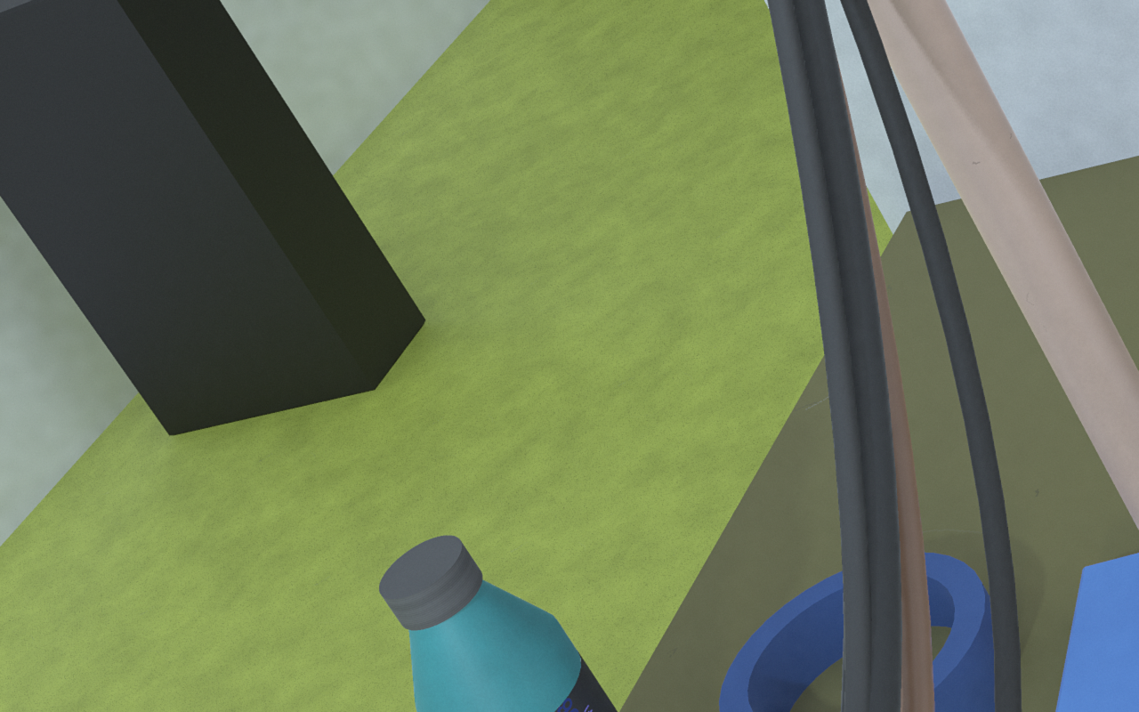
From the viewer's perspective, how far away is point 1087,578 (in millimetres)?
892

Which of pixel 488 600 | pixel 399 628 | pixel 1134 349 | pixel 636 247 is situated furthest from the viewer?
pixel 636 247

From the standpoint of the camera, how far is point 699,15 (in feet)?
12.584

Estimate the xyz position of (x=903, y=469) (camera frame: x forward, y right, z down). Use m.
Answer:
(0.648, 0.078, 0.027)

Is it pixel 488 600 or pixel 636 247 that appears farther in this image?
pixel 636 247

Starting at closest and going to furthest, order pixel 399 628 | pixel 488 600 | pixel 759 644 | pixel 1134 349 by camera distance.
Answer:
1. pixel 488 600
2. pixel 759 644
3. pixel 1134 349
4. pixel 399 628

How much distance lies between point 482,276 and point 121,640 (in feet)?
2.204

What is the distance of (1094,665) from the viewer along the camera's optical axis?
85.2cm

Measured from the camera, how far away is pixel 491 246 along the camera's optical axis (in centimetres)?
352.0

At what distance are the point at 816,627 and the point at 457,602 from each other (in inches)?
6.17

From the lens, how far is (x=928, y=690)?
2.041 feet

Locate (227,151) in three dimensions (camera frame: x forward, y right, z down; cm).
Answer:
(319.7, -39.6, -23.7)

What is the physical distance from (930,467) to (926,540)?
4.8 centimetres

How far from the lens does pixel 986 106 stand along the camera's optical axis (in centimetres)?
74.9

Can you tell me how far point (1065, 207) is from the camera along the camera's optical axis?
1147 mm

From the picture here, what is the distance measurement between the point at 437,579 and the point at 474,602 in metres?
0.017

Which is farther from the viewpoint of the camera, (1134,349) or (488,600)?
(1134,349)

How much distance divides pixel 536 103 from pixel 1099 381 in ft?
10.257

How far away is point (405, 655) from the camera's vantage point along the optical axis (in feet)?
8.973

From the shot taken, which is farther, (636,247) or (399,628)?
(636,247)

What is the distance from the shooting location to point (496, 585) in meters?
2.758

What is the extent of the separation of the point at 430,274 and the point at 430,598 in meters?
2.713

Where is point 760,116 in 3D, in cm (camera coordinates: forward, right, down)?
(341.9, 23.6, -29.7)
